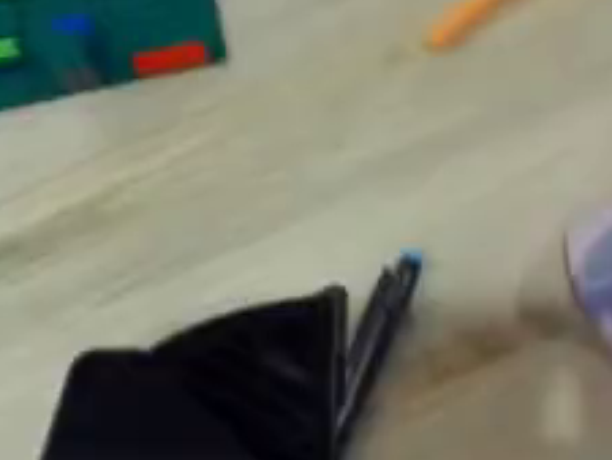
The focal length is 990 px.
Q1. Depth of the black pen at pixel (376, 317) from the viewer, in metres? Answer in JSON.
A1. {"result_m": 0.423}

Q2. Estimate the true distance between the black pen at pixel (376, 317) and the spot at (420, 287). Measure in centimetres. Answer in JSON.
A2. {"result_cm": 2.5}

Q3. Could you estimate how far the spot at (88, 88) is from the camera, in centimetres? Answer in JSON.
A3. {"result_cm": 45.2}

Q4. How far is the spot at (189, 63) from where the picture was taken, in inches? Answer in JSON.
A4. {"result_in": 17.7}

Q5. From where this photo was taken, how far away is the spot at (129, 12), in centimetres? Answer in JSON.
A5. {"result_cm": 45.2}

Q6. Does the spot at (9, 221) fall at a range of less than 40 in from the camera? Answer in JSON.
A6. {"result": true}

